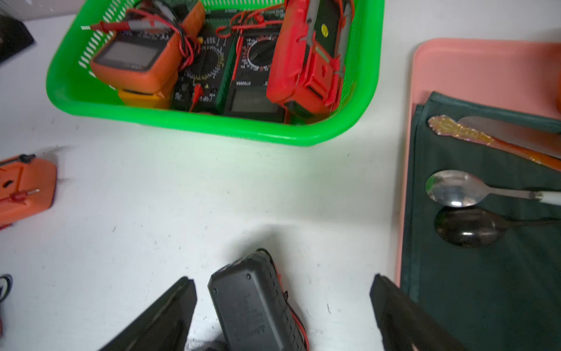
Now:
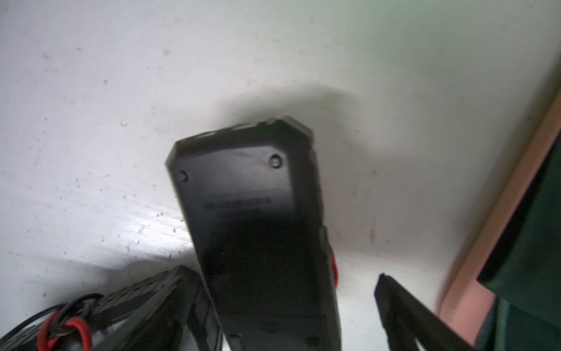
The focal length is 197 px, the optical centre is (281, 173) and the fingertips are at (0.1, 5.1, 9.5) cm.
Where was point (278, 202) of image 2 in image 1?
[253, 295]
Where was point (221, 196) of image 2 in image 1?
[231, 297]
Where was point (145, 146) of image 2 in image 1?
[197, 277]
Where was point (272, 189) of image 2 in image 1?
[250, 289]
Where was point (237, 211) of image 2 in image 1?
[238, 303]
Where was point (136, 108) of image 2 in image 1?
[193, 257]
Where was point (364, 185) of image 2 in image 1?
[314, 275]
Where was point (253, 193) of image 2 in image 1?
[243, 293]
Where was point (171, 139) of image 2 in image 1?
[209, 270]
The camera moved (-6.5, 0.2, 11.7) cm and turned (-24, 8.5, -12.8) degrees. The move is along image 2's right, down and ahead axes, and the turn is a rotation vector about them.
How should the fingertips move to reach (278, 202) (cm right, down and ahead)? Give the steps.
In image 1: (253, 295)
Lens distortion: small
Corrected for the turn = (253, 295) rotated by (24, -8.5, 12.8) degrees = (213, 192)
Parallax in x = 213 - 278 = -65 px
Pixels from centre = 213 - 281 = -68 px
Depth = (focal length × move right - pixels from centre × move ahead) / parallax = (197 × (-6.5) - (-68) × 11.7) / (-65) = (-1280.5 - (-795.6)) / (-65) = -484.9 / (-65) = 7.5 cm
Right of the camera = (x - centre x) × depth / focal length = (278 - 281) × 7.5 / 197 = -0.1 cm
Down from the camera = (y - centre y) × depth / focal length = (202 - 173) × 7.5 / 197 = 1.1 cm
Offset = (right, down, depth) - fingertips = (-0.1, 1.1, 7.5) - (0.1, 5.1, 9.5) = (-0.2, -4.0, -2.0) cm
If I closed now, would that point be between the fingertips? no
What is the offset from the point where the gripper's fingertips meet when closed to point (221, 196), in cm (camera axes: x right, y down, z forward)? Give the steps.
In image 1: (231, 297)
Lens distortion: small
Corrected for the turn = (231, 297) rotated by (24, -8.5, 12.8) degrees = (192, 190)
Parallax in x = 192 - 221 = -29 px
Pixels from centre = 192 - 281 = -89 px
Depth = (focal length × move right - pixels from centre × move ahead) / parallax = (197 × (-6.5) - (-89) × 11.7) / (-29) = (-1280.5 - (-1041.3)) / (-29) = -239.2 / (-29) = 8.2 cm
Right of the camera = (x - centre x) × depth / focal length = (221 - 281) × 8.2 / 197 = -2.5 cm
Down from the camera = (y - centre y) × depth / focal length = (196 - 173) × 8.2 / 197 = 1.0 cm
Offset = (right, down, depth) - fingertips = (-2.5, 1.0, 8.2) - (0.1, 5.1, 9.5) = (-2.6, -4.1, -1.3) cm
If I closed now, would that point be between the fingertips? no
